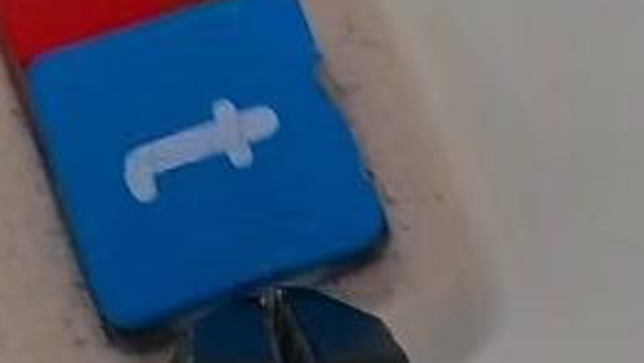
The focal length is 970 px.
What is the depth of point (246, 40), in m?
0.101
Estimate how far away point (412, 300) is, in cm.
12.0
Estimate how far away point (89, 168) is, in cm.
9.8
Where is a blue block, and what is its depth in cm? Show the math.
Pixel: (202, 153)
Edges: (65, 203), (336, 108)
Span in the image = √((336 − 65)² + (203 − 108)²) = 287 px
True span ≈ 2.9 cm
Distance from the camera = focal length × true span ÷ span in the image = 970 × 2.9 ÷ 287 = 9.8 cm
